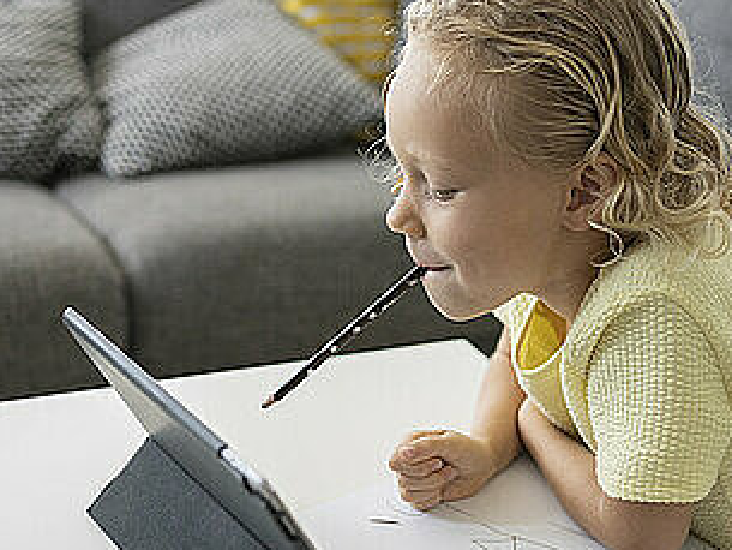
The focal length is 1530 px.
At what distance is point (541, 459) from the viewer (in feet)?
3.77

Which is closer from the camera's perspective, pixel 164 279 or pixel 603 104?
pixel 603 104

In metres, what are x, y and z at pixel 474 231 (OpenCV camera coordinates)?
(0.07, -0.03, 1.03)

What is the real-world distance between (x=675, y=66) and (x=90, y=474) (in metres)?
0.52

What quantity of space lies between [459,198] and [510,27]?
0.12 metres

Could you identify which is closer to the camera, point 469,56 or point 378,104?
point 469,56

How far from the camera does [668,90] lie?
3.36ft

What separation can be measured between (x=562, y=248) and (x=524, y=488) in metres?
0.20

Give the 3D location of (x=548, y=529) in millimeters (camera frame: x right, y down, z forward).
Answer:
(130, 181, 1085)

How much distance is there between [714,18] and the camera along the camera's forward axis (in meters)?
2.30

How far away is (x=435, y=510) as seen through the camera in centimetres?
111

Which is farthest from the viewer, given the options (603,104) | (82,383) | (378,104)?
(378,104)

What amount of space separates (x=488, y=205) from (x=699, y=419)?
0.64 ft

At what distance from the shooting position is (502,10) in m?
0.99

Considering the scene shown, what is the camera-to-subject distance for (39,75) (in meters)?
2.37

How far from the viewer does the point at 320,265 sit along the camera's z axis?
84.7 inches

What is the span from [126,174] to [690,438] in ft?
4.82

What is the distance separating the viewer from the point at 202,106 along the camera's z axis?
2.35m

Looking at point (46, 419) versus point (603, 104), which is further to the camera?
point (46, 419)

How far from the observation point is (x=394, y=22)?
2587 mm

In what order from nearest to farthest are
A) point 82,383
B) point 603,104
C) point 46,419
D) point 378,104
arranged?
point 603,104, point 46,419, point 82,383, point 378,104

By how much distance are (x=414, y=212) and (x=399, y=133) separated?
59 mm

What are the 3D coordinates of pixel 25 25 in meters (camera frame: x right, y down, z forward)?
(-0.55, -0.40, 2.44)
